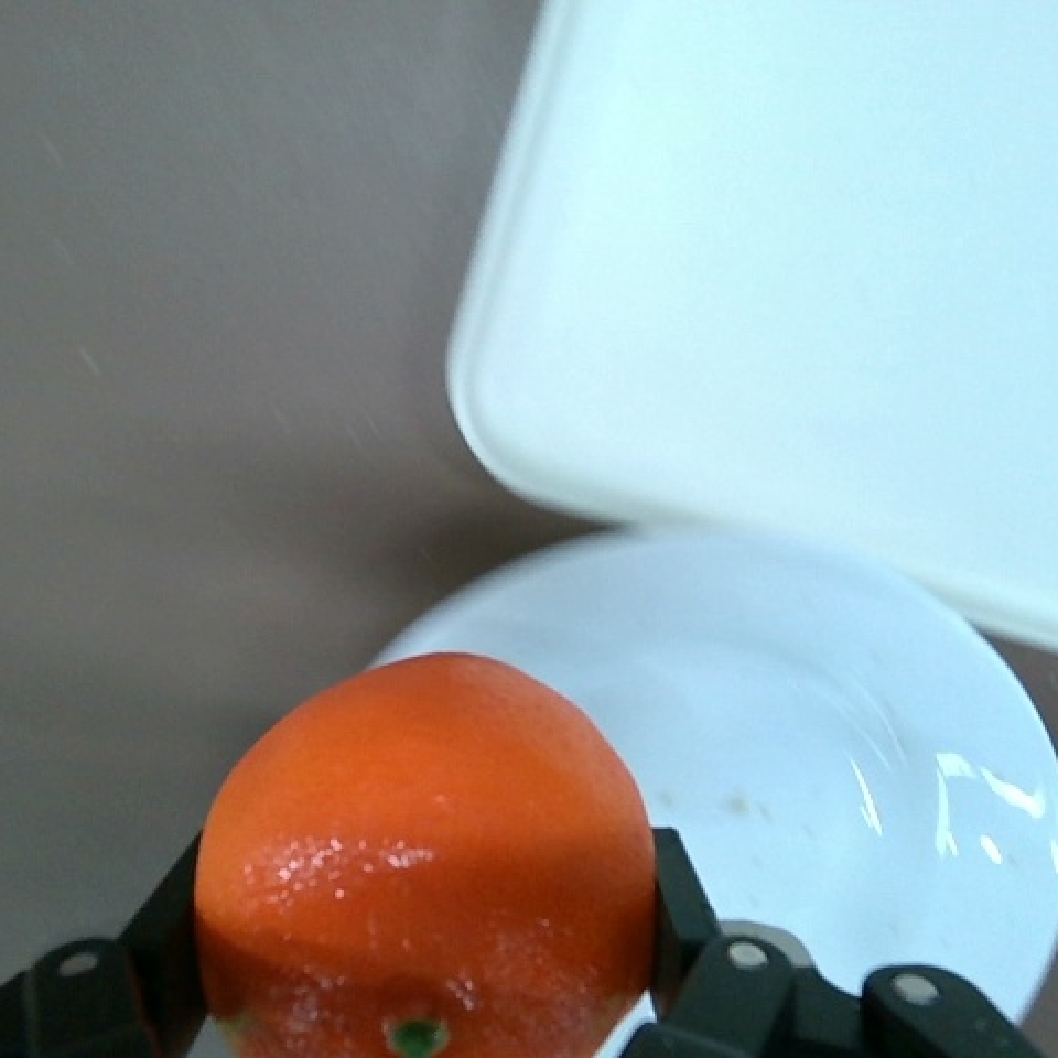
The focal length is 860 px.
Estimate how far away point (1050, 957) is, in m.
0.267
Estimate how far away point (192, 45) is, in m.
0.220
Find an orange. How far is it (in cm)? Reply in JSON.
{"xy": [428, 860], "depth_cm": 11.4}
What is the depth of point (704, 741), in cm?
26.6
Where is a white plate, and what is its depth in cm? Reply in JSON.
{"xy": [845, 754], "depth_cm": 26.5}
